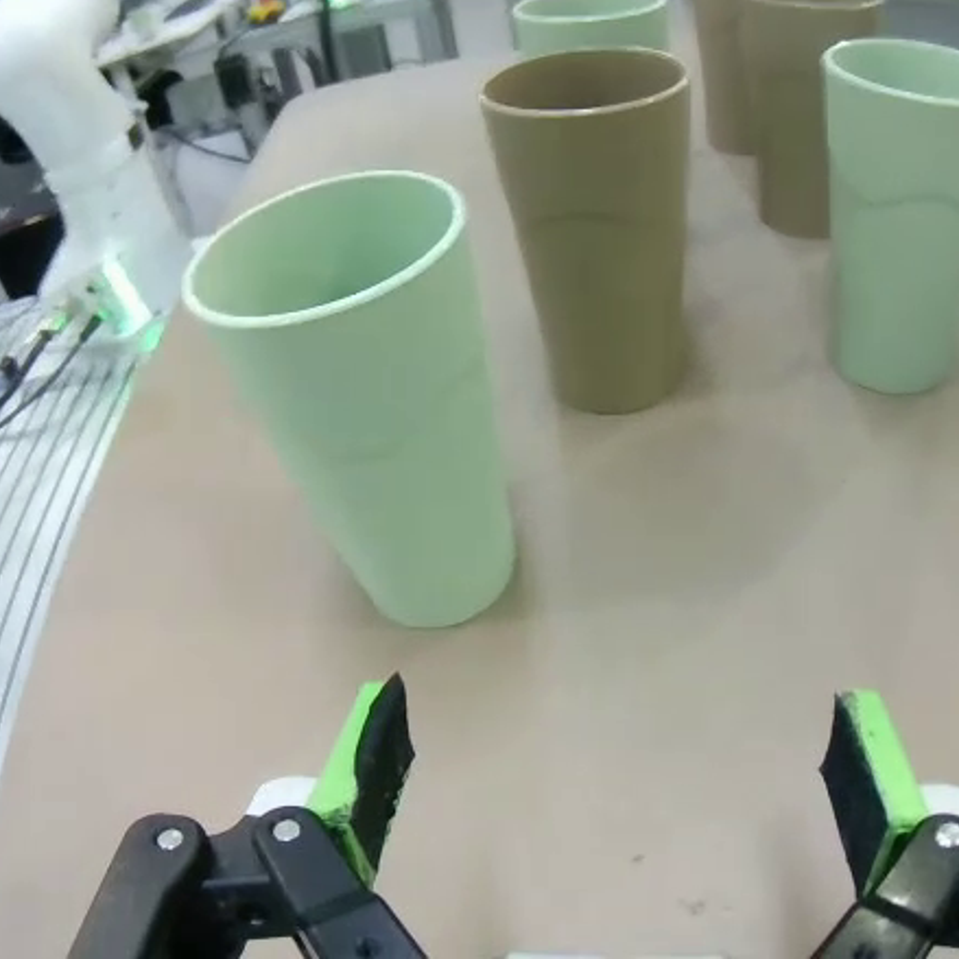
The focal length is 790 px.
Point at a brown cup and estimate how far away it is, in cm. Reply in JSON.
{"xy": [588, 127], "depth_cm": 27.3}
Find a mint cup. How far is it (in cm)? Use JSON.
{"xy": [413, 483], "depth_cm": 24.9}
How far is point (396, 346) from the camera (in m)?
0.210
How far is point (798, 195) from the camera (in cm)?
47.1
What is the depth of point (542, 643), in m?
0.303
